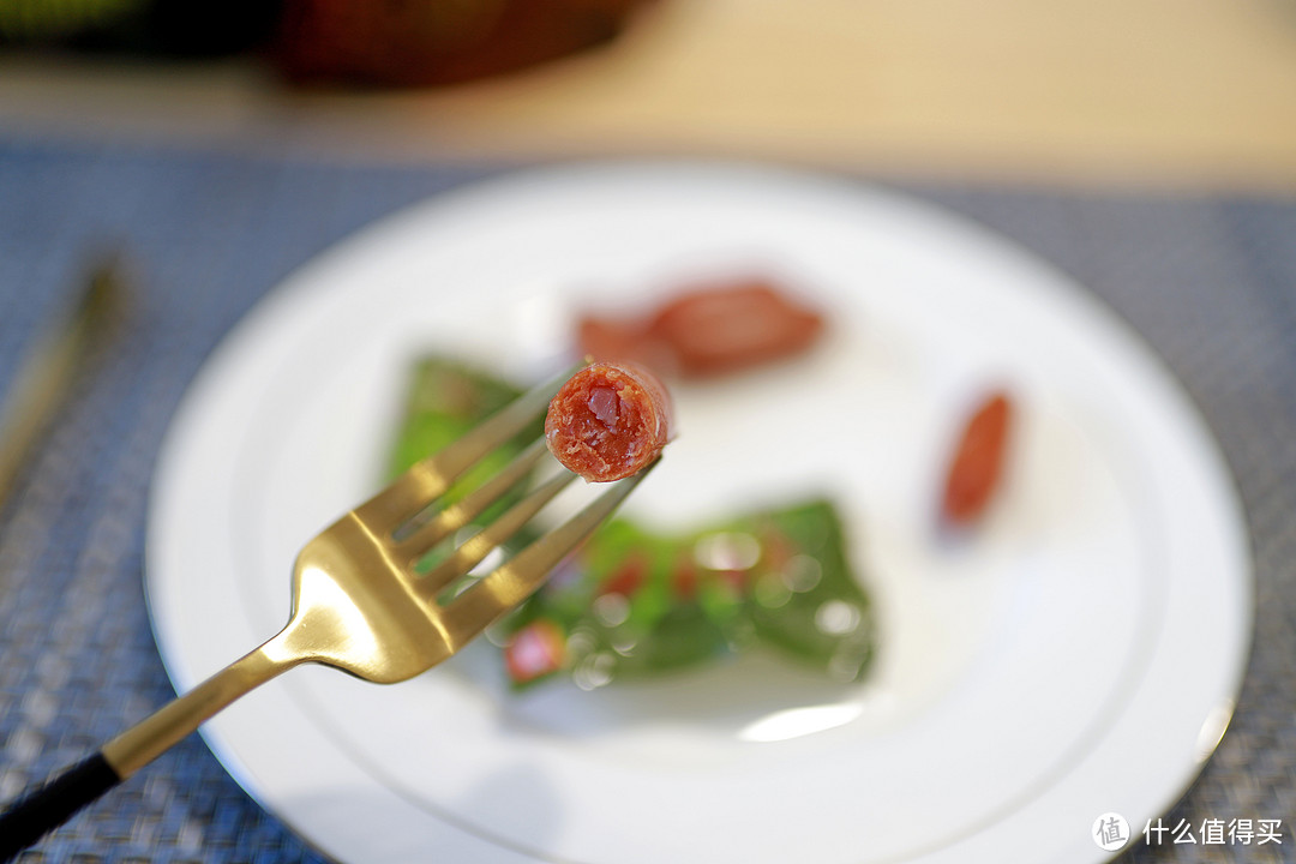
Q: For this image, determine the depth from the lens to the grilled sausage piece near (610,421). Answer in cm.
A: 16.1 cm
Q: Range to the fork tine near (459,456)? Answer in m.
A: 0.180 m
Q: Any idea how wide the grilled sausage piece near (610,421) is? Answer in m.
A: 0.015 m
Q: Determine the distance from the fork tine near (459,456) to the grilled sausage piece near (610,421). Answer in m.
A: 0.029 m
